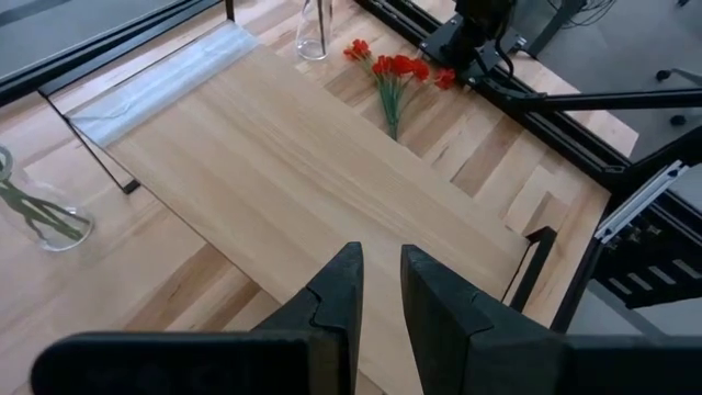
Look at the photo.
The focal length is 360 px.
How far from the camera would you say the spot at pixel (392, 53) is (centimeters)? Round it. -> 65
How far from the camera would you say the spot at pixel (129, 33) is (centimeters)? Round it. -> 53
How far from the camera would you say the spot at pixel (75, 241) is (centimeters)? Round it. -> 40
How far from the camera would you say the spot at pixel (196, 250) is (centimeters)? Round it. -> 43
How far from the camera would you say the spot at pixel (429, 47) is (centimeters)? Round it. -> 64
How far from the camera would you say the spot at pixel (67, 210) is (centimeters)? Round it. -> 38
